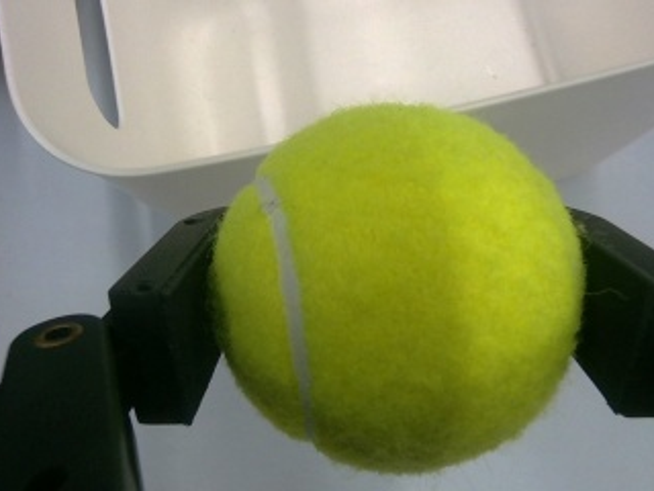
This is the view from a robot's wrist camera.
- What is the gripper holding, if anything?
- A yellow-green tennis ball
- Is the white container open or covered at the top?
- Open at the top
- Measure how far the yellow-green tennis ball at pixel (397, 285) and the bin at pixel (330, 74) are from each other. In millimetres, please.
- 242 millimeters
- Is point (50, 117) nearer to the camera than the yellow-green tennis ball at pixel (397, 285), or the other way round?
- the yellow-green tennis ball at pixel (397, 285)
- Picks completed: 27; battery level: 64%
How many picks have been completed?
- 27 picks have been completed.
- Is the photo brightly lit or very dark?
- Brightly lit
